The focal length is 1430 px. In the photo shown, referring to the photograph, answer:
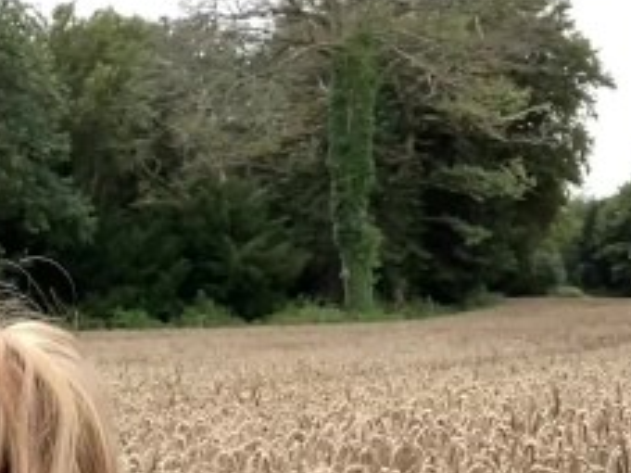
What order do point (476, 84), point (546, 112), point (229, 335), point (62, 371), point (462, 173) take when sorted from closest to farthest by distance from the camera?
point (62, 371) → point (229, 335) → point (476, 84) → point (462, 173) → point (546, 112)

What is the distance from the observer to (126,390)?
11.4m

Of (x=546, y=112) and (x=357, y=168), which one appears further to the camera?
(x=546, y=112)

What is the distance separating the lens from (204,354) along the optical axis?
2010 centimetres

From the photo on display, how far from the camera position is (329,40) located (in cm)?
3655

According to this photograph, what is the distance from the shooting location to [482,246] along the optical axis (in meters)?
52.1

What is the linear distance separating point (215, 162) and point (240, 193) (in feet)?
39.5

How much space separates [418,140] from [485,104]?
14375 mm

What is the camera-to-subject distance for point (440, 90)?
3940 cm

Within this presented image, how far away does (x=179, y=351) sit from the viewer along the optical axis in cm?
2118

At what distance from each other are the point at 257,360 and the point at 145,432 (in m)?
10.5

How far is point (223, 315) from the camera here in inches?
1688

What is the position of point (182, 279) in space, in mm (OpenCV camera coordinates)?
(-4348, 1403, 46515)

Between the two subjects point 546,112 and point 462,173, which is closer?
point 462,173

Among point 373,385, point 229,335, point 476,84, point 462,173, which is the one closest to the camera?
point 373,385

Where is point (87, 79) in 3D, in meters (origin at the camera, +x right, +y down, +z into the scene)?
(-7.89, -5.42, 49.70)

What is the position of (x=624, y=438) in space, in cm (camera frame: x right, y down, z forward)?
(118, 77, 549)

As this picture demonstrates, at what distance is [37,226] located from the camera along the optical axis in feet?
131

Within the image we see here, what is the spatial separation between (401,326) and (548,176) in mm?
25956

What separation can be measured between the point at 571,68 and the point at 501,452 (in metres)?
51.0

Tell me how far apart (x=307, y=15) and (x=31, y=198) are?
9.55 meters

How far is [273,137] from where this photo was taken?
36230 mm

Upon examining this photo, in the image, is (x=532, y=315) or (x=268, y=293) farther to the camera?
(x=268, y=293)
